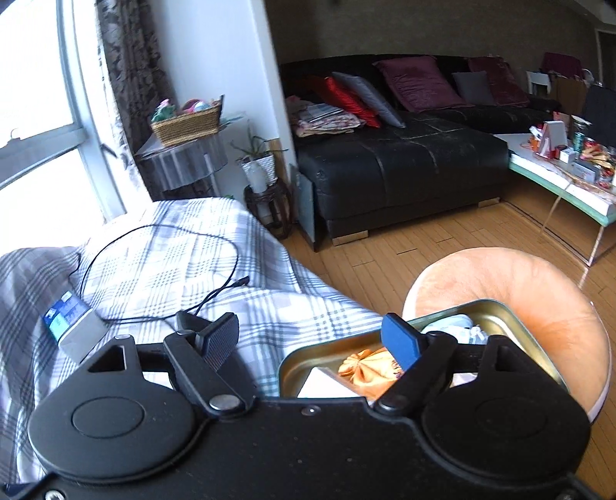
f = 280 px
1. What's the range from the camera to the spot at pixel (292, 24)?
The camera is 1.84 m from the spot at pixel (292, 24).
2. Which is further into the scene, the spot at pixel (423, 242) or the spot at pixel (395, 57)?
My answer is the spot at pixel (395, 57).
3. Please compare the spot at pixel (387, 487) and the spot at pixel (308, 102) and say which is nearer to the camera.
The spot at pixel (387, 487) is closer to the camera.
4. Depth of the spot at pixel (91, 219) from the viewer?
1.16 m.
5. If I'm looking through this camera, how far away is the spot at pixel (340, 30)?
Looks like 1.94 m.
